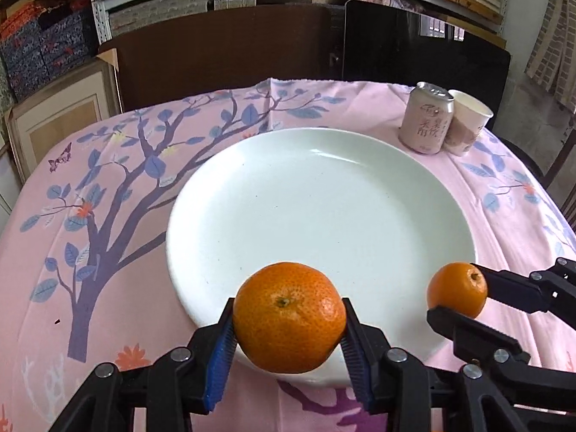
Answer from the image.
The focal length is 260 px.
Input: How wide is the mandarin at (288, 310) from the gripper's point of view?
[a] 2.7 centimeters
[b] 1.6 centimeters
[c] 4.4 centimeters
Output: c
Input: how far apart the white plate at (340, 203) and the mandarin at (288, 310)
[a] 17.4 centimeters
[b] 34.7 centimeters
Output: a
Input: distance from camera to the mandarin at (288, 310)?
[a] 3.7 centimeters
[b] 8.9 centimeters
[c] 2.4 centimeters
[d] 5.8 centimeters
Output: b
